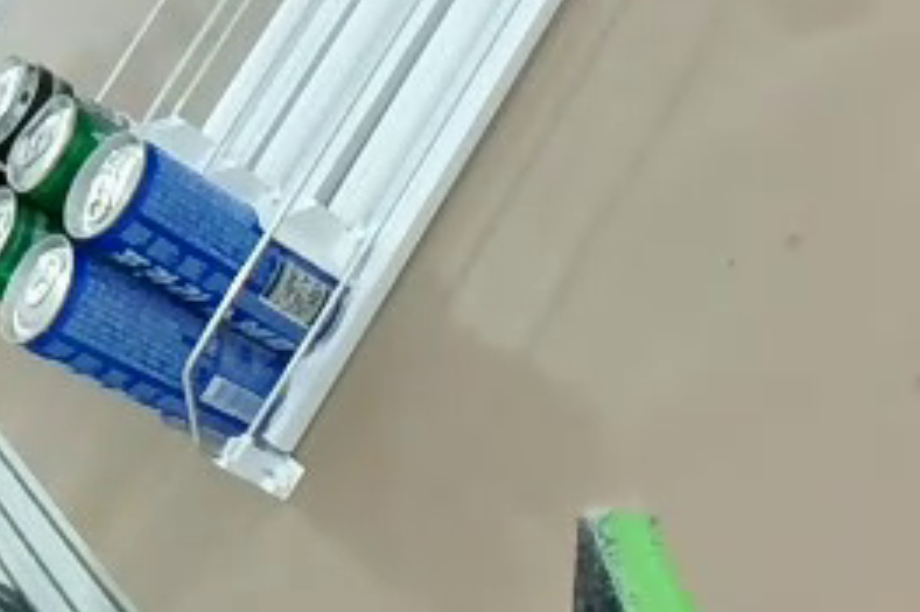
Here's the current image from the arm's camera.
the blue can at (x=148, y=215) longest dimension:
13.1 cm
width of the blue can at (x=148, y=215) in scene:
5.1 cm
